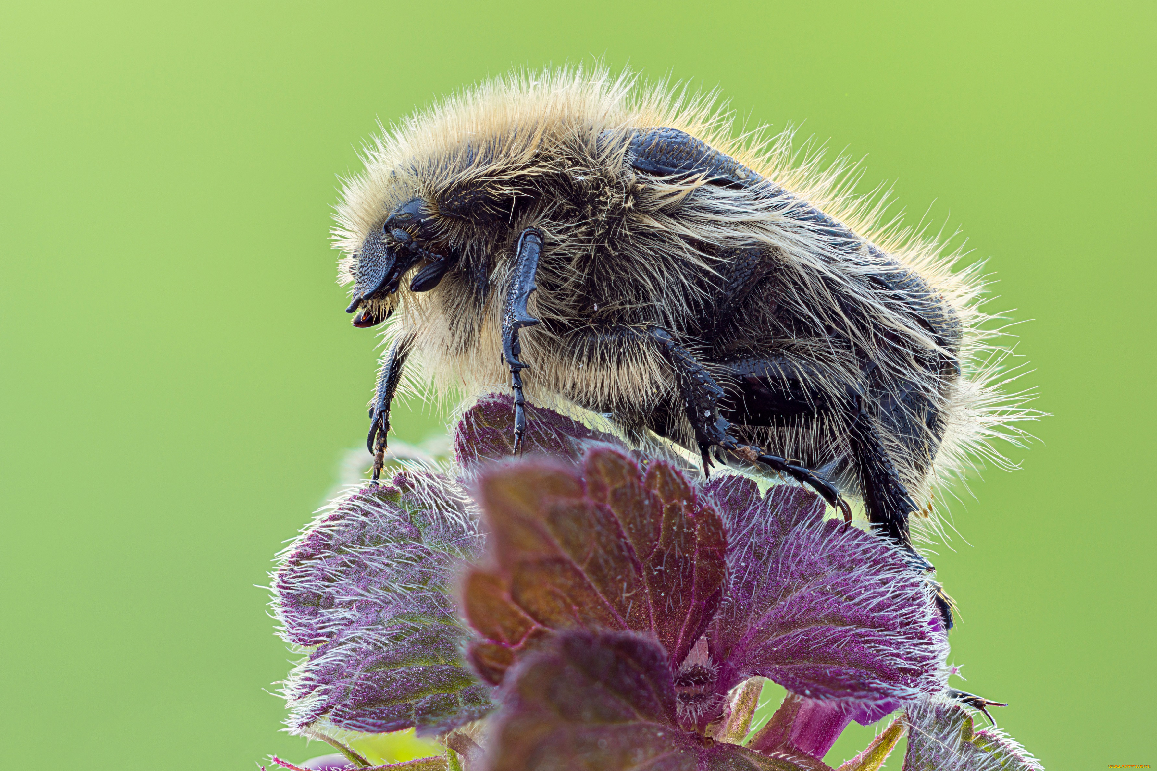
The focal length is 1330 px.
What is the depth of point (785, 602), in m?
0.017
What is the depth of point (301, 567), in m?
0.020
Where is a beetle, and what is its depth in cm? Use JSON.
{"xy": [668, 290], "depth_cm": 2.3}
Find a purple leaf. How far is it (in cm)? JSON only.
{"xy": [382, 609], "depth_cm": 1.8}
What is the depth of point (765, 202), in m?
0.024
